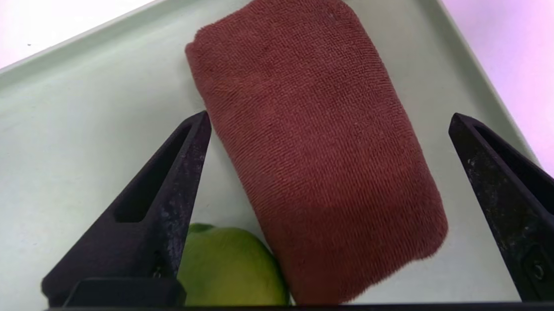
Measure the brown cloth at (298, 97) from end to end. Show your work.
Actual size ≈ 12.4 cm
Endpoints: (253, 0), (383, 278)
Size in the image = √((383 - 253)² + (278 - 0)²) = 307 px
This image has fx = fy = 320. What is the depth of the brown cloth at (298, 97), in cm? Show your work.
Distance = focal length × actual size / size in the image = 320 × 12.4 / 307 = 12.9 cm
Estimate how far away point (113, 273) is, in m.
0.062
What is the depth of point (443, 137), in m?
0.176
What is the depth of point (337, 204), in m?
0.117
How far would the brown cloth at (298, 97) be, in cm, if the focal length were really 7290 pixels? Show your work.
Distance = focal length × actual size / size in the image = 7290 × 12.4 / 307 = 294.4 cm
